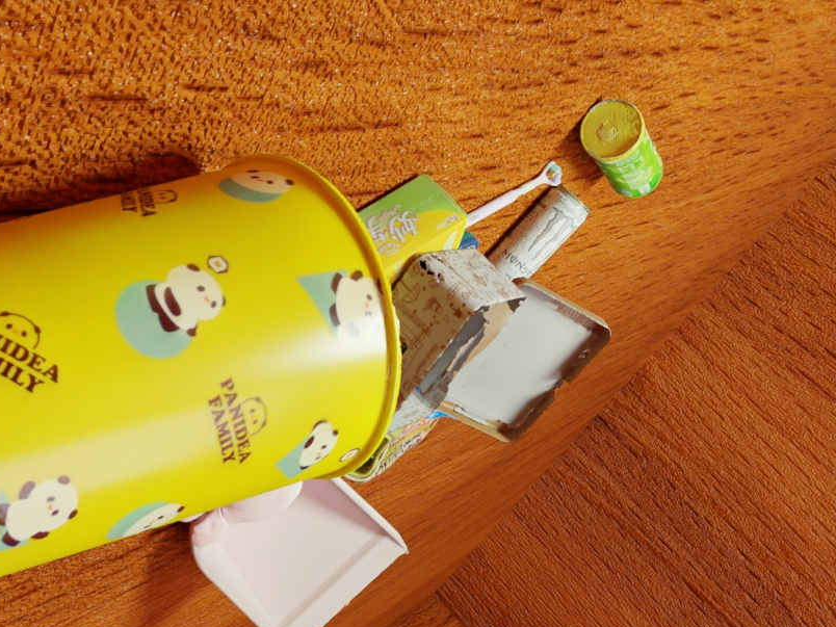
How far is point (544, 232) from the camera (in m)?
1.183
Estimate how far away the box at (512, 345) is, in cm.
97.5
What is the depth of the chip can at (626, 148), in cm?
117.9
